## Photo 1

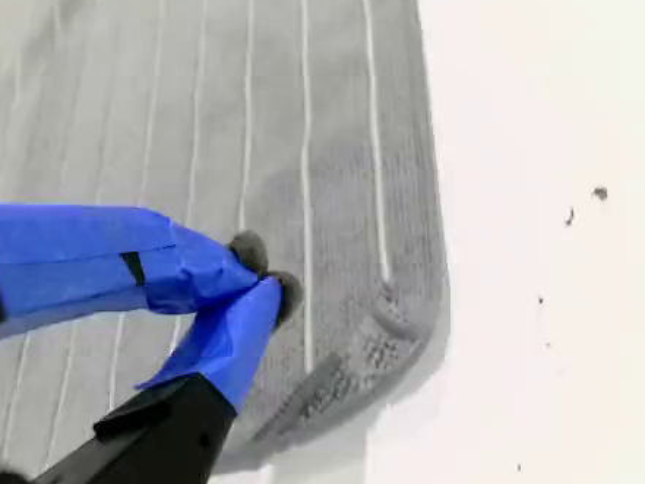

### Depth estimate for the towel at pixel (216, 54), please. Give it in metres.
0.246 m

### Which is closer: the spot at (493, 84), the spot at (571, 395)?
the spot at (571, 395)

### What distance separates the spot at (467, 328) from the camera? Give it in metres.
0.160 m

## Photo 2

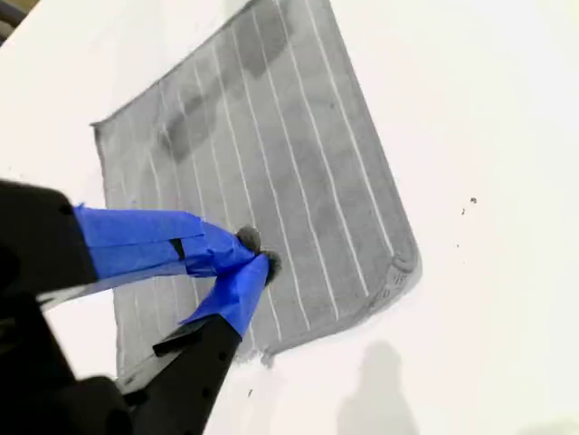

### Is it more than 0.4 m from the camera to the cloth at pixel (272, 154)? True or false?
false

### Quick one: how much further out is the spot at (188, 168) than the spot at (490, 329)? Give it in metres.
0.153 m

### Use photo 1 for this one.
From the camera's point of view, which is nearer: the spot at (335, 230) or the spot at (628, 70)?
the spot at (628, 70)

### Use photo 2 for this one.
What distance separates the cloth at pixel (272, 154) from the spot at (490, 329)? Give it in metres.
0.193 m

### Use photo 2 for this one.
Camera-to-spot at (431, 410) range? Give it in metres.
0.229 m

